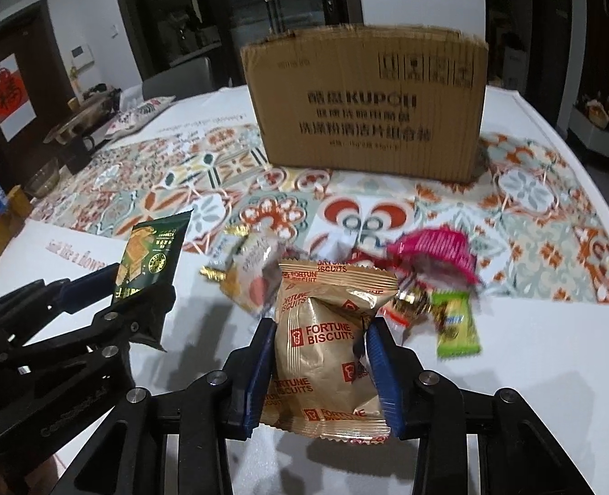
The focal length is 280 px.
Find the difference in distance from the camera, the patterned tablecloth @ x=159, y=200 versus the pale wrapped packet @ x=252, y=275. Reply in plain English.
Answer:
Something like 144mm.
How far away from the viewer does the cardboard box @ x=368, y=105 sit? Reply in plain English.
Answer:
About 231mm from the camera.
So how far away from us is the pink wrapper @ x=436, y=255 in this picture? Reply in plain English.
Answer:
Somewhere near 171mm.
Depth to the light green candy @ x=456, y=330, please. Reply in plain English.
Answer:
Roughly 154mm from the viewpoint.
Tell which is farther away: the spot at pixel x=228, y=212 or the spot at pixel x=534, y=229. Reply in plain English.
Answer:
The spot at pixel x=228, y=212 is deeper.
